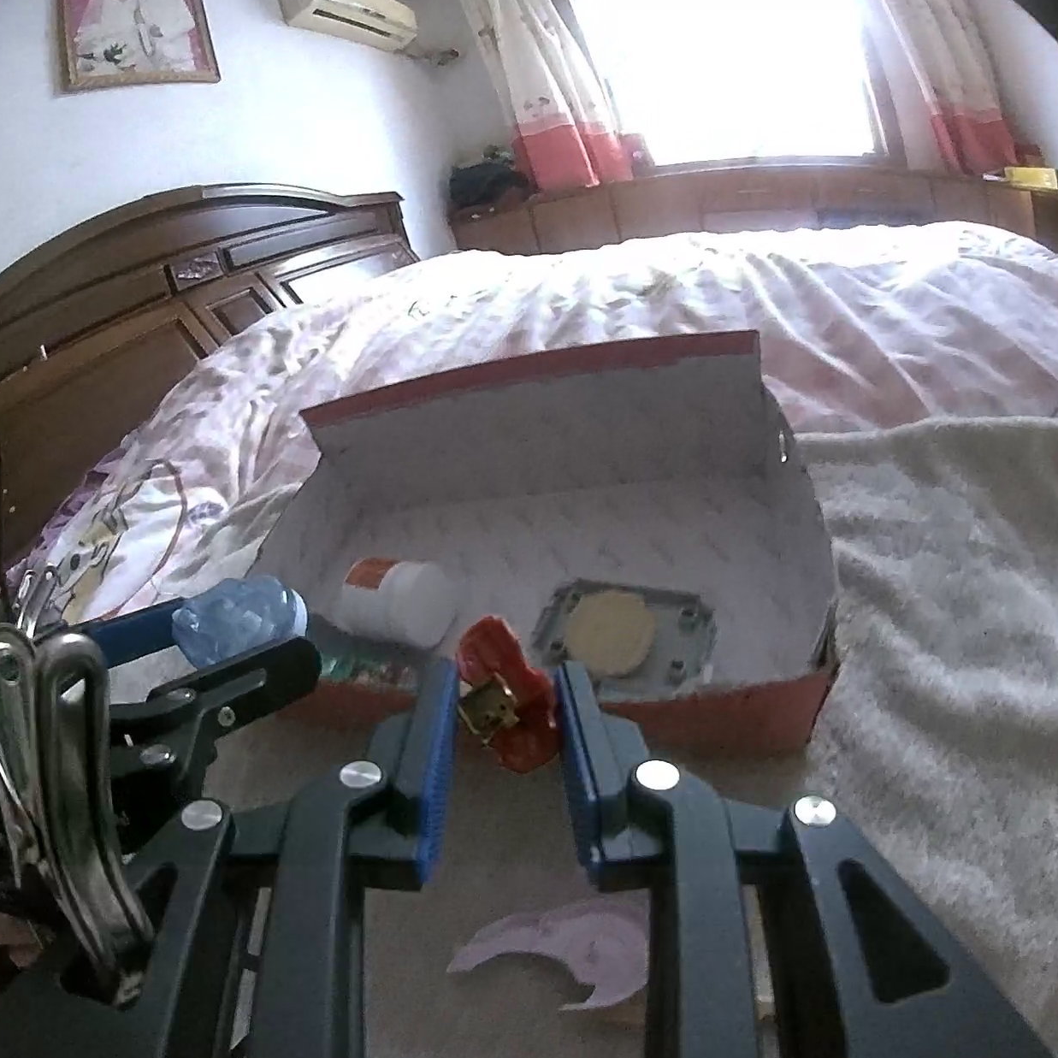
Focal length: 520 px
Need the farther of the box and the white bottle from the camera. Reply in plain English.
Seen from the camera, of the box and the white bottle the further one is the white bottle.
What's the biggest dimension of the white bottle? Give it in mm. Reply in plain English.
Along its longest axis, the white bottle measures 58mm.
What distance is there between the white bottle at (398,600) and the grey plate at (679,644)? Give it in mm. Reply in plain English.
The grey plate lies at a distance from the white bottle of about 124mm.
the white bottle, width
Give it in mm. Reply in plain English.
The true width of the white bottle is 39mm.
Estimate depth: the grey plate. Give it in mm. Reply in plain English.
From where the picture was taken, the grey plate is about 178mm away.
